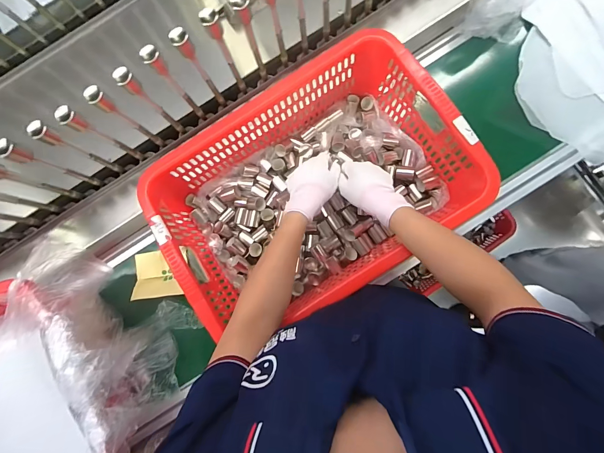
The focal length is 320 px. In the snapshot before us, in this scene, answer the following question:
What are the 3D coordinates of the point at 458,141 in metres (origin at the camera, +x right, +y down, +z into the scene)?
(0.257, -0.140, 0.523)

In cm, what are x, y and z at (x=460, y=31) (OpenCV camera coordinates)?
(34.8, -42.8, 70.2)

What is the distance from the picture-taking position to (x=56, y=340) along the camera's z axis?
524 millimetres

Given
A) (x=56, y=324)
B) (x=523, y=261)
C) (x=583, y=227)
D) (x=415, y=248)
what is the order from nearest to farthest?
1. (x=415, y=248)
2. (x=56, y=324)
3. (x=523, y=261)
4. (x=583, y=227)

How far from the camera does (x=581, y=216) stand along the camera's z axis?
1443mm

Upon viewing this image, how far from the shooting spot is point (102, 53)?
0.799 metres

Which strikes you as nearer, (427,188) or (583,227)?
(427,188)

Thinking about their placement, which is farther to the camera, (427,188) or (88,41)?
(88,41)

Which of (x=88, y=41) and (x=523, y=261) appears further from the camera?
(x=523, y=261)

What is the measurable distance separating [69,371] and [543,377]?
621 millimetres

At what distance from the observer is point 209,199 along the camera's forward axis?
0.647 metres

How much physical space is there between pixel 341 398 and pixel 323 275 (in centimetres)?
37.3

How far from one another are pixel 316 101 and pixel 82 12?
0.575m

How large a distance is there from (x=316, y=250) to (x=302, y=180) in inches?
5.47

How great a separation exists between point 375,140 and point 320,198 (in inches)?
8.54

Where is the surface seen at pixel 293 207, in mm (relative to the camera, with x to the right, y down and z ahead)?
(-14, -31, 519)

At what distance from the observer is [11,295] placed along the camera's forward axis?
21.39 inches

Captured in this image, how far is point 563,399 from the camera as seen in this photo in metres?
0.203

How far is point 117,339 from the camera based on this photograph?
576 millimetres

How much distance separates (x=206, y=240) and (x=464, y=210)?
1.536 feet

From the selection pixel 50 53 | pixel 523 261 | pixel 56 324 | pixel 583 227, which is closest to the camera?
pixel 56 324

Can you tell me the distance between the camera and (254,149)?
25.35 inches

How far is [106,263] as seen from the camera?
26.06 inches
